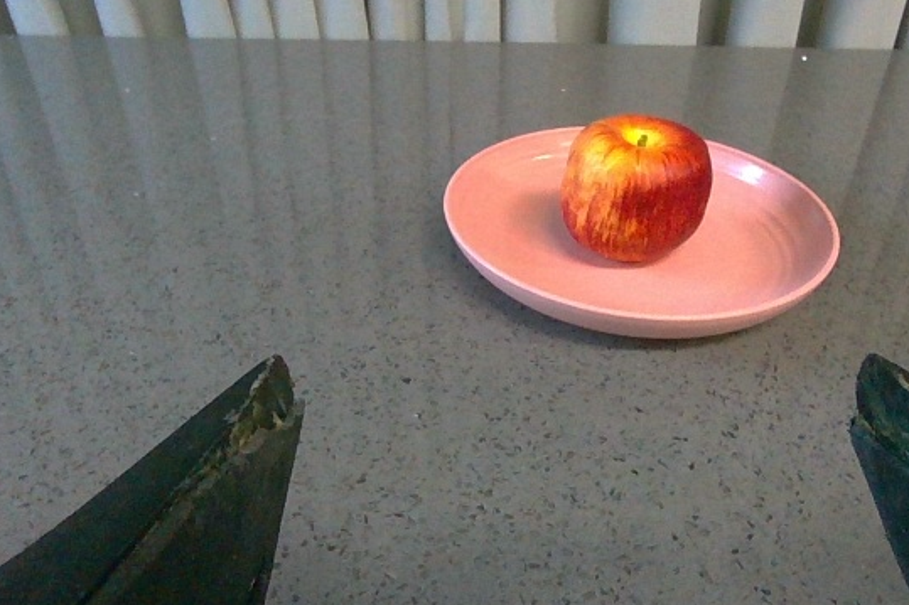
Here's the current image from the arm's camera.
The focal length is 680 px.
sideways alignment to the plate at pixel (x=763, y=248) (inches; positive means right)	+4.9
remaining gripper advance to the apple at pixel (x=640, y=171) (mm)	189
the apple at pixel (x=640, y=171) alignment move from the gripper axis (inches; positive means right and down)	(+2.0, +2.3)
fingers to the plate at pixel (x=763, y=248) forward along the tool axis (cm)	21.3
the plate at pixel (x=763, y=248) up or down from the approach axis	down
